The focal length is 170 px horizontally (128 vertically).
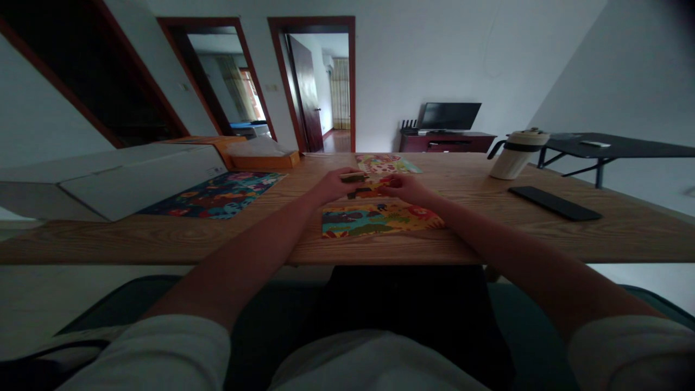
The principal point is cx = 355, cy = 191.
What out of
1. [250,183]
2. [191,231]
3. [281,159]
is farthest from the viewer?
[281,159]

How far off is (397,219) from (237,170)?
64.3 cm

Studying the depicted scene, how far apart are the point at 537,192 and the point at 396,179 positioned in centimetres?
43.5

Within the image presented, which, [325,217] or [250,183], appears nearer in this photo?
[325,217]

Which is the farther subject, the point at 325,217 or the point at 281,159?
the point at 281,159

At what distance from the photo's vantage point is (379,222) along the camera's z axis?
367 millimetres

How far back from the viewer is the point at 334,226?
0.357 meters

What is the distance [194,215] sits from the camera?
0.389 metres

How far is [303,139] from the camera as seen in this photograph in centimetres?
285.2

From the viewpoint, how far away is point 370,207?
0.419 meters

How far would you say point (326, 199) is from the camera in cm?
33.3

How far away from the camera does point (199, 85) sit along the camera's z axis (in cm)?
204.6

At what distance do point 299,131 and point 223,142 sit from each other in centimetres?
234.1

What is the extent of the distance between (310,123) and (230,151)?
2729mm

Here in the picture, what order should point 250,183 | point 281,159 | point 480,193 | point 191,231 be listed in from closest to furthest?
point 191,231 → point 480,193 → point 250,183 → point 281,159

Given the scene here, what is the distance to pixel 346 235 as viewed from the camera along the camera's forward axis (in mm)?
332

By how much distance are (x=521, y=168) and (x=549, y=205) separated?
0.611 ft

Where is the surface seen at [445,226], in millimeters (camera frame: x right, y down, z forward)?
(184, 94, 352)

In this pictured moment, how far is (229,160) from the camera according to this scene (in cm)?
65.0

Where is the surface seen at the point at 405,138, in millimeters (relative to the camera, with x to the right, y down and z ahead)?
(762, -1107, 2675)

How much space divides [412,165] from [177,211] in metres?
0.751

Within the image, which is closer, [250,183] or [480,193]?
[480,193]

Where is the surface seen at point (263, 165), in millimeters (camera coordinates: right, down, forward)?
(-359, -140, 667)
